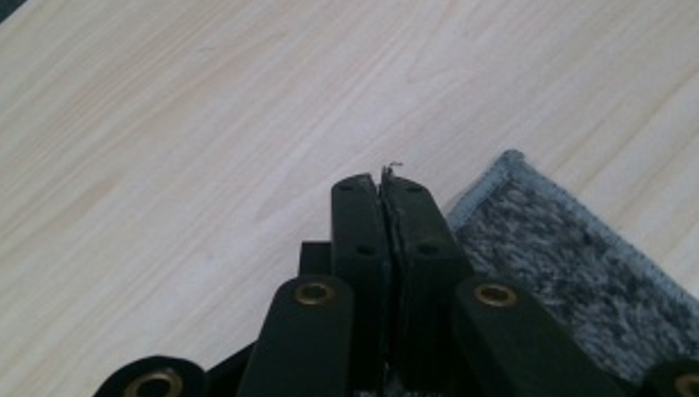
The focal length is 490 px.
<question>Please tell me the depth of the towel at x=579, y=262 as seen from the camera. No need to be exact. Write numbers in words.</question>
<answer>Fifteen centimetres</answer>
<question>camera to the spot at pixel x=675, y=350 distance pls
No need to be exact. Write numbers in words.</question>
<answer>Fourteen centimetres</answer>
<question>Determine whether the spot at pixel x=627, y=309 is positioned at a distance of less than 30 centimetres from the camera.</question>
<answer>Yep</answer>
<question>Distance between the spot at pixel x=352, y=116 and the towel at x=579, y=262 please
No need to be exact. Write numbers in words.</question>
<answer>Nine centimetres</answer>
